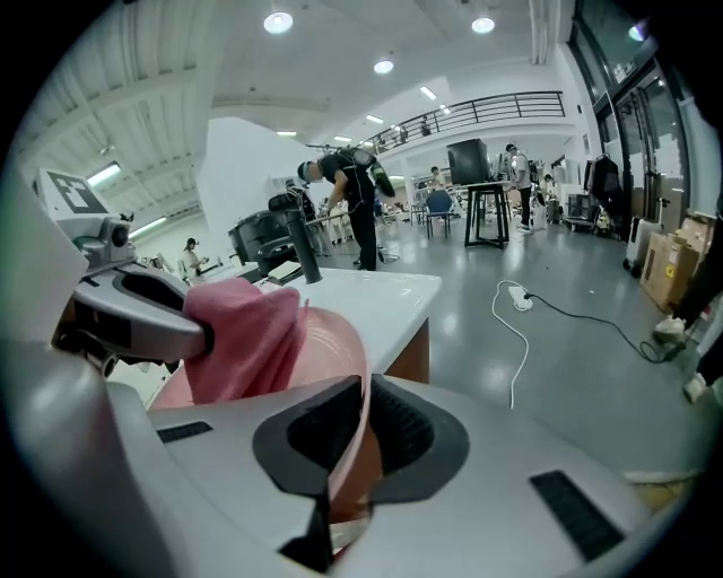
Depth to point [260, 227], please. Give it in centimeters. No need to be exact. 203
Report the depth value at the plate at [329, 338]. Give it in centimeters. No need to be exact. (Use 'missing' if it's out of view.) 17
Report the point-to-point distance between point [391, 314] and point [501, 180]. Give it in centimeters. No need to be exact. 214
